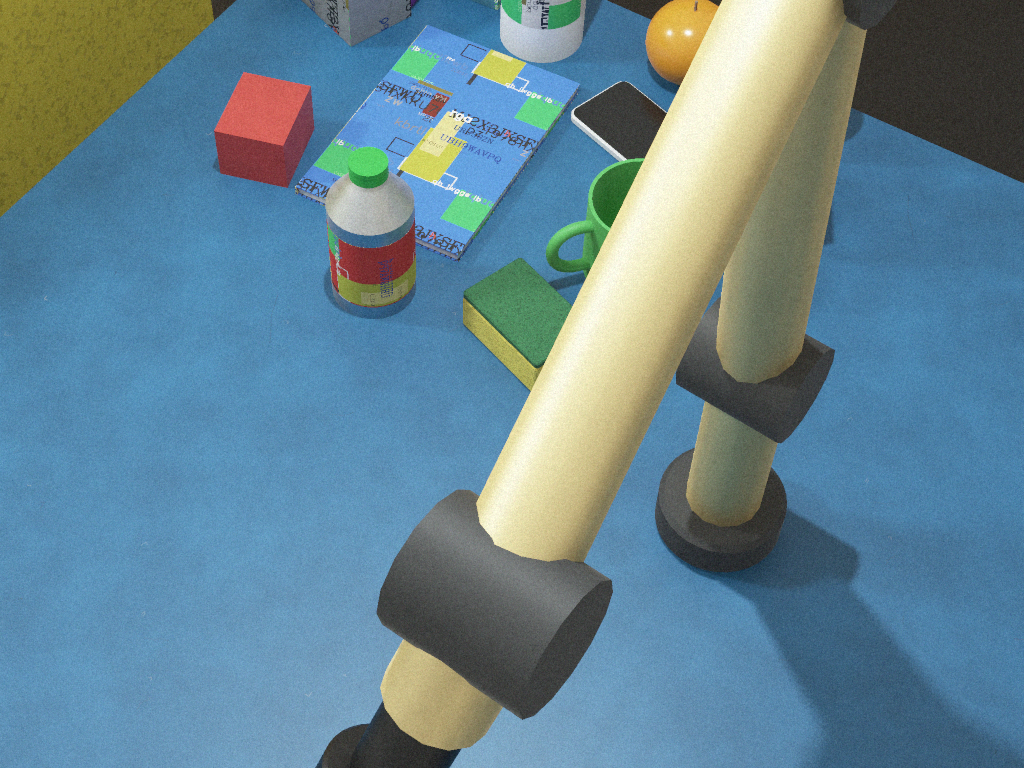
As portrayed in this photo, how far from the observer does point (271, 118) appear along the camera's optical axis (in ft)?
4.690

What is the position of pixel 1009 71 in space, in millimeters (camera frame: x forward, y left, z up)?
(2606, -752, 473)

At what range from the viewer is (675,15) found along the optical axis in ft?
4.895

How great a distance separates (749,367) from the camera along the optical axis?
1071 millimetres

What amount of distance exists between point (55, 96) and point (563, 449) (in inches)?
47.70

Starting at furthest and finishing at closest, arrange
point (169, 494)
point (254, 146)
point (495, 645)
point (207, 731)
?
1. point (254, 146)
2. point (169, 494)
3. point (207, 731)
4. point (495, 645)

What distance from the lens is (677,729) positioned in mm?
1173

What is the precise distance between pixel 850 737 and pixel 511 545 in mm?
527

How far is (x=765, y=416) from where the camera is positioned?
3.573 ft

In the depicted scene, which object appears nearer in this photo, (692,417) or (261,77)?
(692,417)

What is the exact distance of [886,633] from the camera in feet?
4.009

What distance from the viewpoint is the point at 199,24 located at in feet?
6.453

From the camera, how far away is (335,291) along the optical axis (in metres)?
1.373

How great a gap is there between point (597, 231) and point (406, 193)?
154mm

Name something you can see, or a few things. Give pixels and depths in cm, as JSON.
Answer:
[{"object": "bottle", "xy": [371, 237], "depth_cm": 129.3}, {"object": "book", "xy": [450, 133], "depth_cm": 148.3}]

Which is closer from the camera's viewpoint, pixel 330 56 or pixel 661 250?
pixel 661 250

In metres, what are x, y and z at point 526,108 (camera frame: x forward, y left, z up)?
(1.503, -0.013, 0.240)

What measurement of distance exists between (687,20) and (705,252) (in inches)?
30.95
